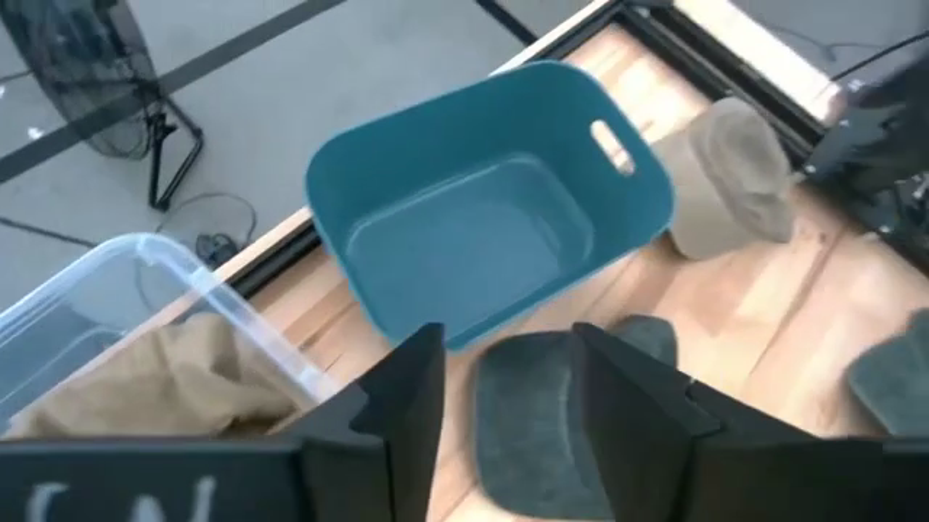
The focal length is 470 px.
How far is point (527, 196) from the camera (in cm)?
49.7
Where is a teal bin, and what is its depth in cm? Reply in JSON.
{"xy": [479, 238], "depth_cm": 47.0}
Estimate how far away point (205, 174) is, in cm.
130.8
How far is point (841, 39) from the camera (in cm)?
190.5
